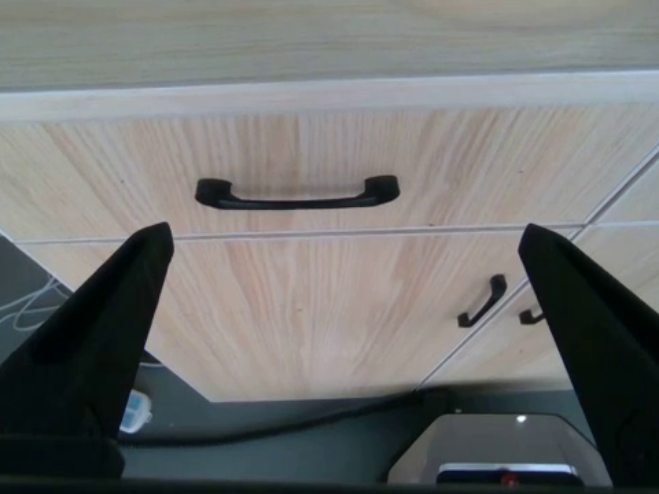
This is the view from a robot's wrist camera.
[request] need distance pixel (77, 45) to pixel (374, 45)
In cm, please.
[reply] The distance is about 14.1 centimeters.
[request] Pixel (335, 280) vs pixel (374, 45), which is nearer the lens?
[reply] Pixel (374, 45), it seems.
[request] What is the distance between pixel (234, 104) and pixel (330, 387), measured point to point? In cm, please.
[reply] About 70.9 centimeters apart.
